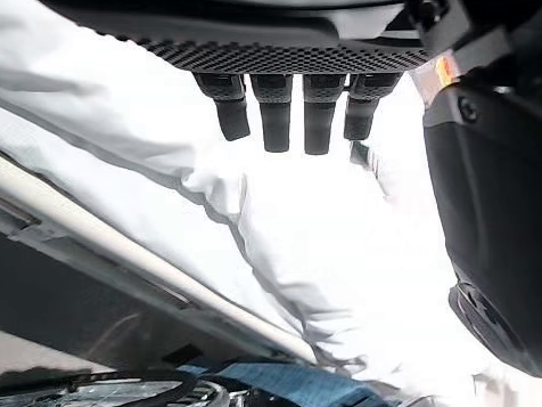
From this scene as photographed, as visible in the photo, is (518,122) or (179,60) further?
(179,60)

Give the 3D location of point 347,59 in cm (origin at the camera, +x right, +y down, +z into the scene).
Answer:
(1.8, -3.3, 7.7)

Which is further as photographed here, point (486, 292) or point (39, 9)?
point (39, 9)

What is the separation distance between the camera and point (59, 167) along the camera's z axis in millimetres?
316

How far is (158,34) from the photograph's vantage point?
64 mm

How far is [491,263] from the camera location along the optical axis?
69mm

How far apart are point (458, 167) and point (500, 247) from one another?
0.018 metres

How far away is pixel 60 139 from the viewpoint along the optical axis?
0.313 metres

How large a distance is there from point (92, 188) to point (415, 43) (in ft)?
1.074

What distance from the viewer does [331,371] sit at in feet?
1.687

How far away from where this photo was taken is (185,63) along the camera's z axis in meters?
0.082

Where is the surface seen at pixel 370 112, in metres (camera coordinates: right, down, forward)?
(0.046, -0.042, 0.152)

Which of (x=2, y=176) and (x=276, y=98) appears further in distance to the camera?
(x=2, y=176)

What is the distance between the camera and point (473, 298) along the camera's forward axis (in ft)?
0.266

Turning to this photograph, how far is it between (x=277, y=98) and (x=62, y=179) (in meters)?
0.263

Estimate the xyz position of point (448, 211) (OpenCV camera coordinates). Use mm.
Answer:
(40, 2, 74)

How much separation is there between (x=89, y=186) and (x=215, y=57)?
0.965 ft

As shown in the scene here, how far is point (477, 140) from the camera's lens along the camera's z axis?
0.191 feet

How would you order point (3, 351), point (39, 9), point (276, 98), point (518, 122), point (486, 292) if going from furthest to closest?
point (3, 351) → point (39, 9) → point (276, 98) → point (486, 292) → point (518, 122)

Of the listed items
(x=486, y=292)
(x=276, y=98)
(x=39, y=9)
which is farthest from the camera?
(x=39, y=9)

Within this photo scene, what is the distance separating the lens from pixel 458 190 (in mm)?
67

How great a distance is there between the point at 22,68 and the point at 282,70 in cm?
26.3

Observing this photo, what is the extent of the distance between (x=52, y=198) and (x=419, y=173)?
74.5 cm
